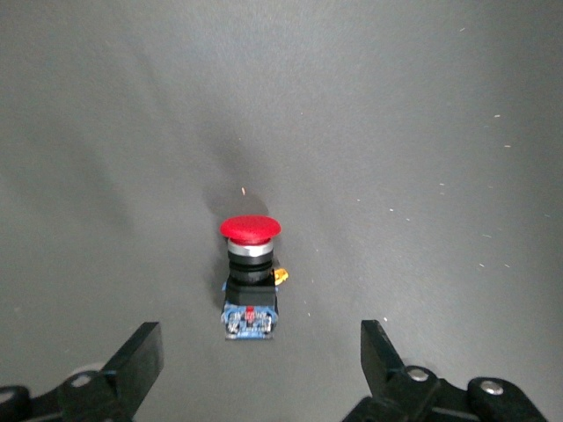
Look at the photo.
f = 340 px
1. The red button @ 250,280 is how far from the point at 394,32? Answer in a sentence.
They're about 18.6 cm apart.
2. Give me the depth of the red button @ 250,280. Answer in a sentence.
I'd estimate 21.6 cm.
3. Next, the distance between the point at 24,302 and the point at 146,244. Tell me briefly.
roughly 9.8 cm
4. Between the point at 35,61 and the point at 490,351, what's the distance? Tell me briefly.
roughly 38.8 cm
